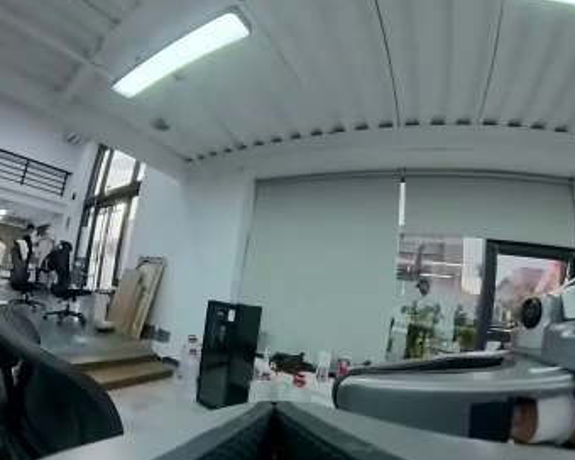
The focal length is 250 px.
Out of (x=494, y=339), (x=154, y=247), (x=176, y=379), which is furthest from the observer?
(x=154, y=247)

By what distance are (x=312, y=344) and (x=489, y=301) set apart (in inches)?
69.66

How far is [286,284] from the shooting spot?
2.747 meters

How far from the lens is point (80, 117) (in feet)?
7.256

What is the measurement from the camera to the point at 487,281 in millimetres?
2000

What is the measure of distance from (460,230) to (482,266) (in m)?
0.389

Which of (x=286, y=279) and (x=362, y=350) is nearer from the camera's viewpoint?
(x=362, y=350)

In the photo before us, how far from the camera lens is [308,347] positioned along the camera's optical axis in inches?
96.97

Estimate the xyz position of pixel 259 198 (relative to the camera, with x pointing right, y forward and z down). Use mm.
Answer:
(-344, 3202, -395)

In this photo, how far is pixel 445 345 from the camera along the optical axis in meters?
2.018

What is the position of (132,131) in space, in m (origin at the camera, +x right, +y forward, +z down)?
(-1.851, 2.808, -1.278)

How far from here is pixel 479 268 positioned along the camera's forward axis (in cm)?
208.1

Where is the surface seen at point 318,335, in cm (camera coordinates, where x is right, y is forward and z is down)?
(33.4, 246.6, 107.8)

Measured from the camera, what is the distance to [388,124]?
2.409 m

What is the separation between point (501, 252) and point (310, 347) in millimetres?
2097

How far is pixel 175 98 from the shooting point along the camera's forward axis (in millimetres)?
2311

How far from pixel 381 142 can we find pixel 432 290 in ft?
4.839

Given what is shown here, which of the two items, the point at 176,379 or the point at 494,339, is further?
the point at 176,379

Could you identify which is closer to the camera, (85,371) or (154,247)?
(85,371)

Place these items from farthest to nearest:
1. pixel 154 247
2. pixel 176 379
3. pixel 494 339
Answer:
pixel 154 247
pixel 176 379
pixel 494 339

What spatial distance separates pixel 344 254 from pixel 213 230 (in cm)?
163.4

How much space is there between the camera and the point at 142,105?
2.392 meters

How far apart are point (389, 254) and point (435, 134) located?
121.9 cm
